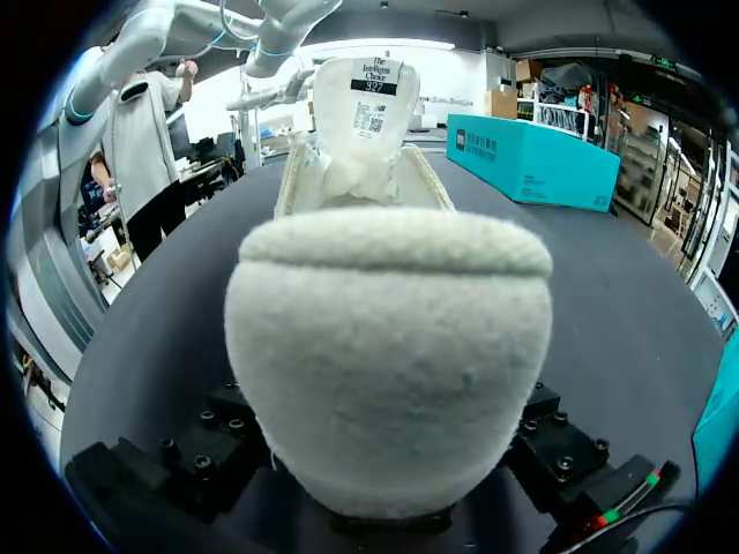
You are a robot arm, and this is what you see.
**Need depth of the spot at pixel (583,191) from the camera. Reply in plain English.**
Looks like 33.1 cm.

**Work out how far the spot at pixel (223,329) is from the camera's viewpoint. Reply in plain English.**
About 16.3 cm from the camera.

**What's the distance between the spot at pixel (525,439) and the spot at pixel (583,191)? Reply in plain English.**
approx 50.0 cm

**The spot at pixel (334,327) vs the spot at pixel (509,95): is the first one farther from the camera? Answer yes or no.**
No

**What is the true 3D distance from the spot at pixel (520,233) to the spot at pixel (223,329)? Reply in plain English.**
About 20.4 cm apart.

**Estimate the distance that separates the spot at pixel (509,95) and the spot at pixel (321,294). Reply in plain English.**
Around 295.8 cm, point to point.

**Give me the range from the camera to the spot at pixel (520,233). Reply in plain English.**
Close to 4.2 cm.

